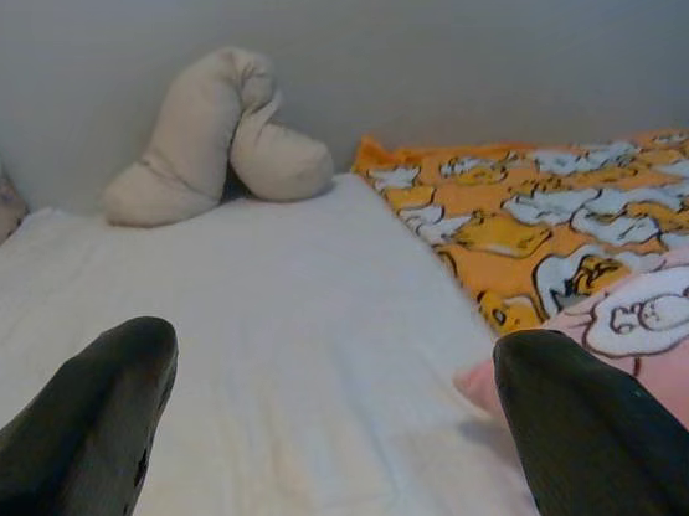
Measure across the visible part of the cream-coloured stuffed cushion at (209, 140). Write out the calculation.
True span ≈ 28.2 cm
Opposite edges: (195, 63), (220, 200)
Apparent span = √((220 − 195)² + (200 − 63)²) = 139 px
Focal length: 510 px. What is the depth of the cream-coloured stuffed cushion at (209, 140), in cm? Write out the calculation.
Depth = focal length × true span / apparent span = 510 × 28.2 / 139 = 103.5 cm
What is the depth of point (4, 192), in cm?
121.4
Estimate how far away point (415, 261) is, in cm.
71.2
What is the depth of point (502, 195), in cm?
88.3
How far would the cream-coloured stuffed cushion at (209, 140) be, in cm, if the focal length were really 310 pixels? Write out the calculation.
Depth = focal length × true span / apparent span = 310 × 28.2 / 139 = 62.9 cm
